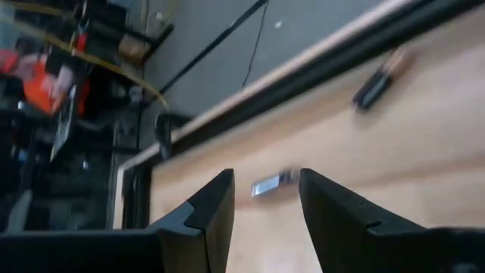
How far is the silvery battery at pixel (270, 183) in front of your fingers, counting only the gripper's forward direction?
Still 111 mm.
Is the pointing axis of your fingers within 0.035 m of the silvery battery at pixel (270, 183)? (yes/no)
No.
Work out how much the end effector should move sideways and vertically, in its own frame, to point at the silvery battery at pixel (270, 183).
You'd move 12 mm to the right and 69 mm down.
